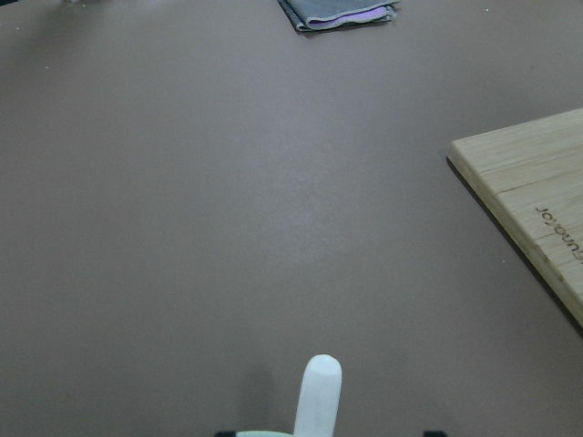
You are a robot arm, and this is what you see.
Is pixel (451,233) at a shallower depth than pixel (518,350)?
No
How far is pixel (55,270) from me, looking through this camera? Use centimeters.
Roughly 29.7 centimetres
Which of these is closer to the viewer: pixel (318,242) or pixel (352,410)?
Pixel (352,410)
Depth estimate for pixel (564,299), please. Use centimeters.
Roughly 27.7 centimetres
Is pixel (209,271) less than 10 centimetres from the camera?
No
